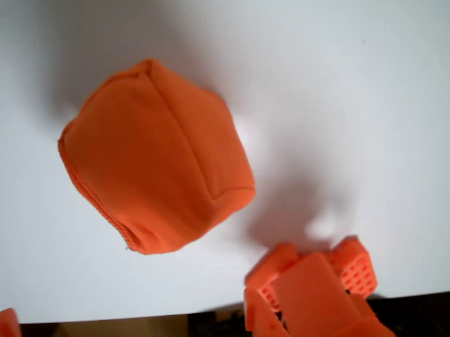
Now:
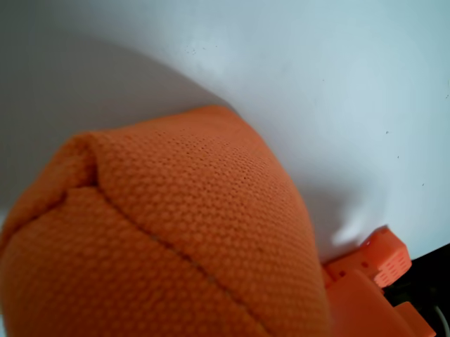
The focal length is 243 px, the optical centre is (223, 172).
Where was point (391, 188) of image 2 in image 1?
[360, 197]
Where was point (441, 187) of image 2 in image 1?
[408, 218]
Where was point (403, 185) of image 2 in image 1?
[370, 198]
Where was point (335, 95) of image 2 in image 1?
[316, 100]
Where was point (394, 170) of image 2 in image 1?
[361, 179]
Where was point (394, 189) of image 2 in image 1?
[362, 199]
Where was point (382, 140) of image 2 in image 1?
[350, 146]
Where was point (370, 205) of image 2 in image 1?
[342, 207]
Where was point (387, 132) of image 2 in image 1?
[353, 141]
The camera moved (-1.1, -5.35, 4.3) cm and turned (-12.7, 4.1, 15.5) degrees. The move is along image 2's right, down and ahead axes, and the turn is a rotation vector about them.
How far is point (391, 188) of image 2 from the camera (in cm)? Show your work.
Match in image 1: (360, 197)
Lens distortion: small
Corrected for the turn = (360, 197) rotated by (12.7, -4.1, -15.5) degrees = (335, 109)
Disparity in y = 109 - 188 = -79 px
Pixels from centre = 109 - 172 = -63 px
Depth = (focal length * move down - pixels from centre * move ahead) / disparity = (243 * (-5.35) - (-63) * 4.3) / (-79) = (-1300.05 - (-270.9)) / (-79) = -1029.15 / (-79) = 13.0 cm
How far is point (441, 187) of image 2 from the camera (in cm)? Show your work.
Match in image 1: (408, 218)
Lens distortion: small
Corrected for the turn = (408, 218) rotated by (12.7, -4.1, -15.5) degrees = (381, 117)
Disparity in y = 117 - 187 = -70 px
Pixels from centre = 117 - 172 = -55 px
Depth = (focal length * move down - pixels from centre * move ahead) / disparity = (243 * (-5.35) - (-55) * 4.3) / (-70) = (-1300.05 - (-236.5)) / (-70) = -1063.55 / (-70) = 15.2 cm
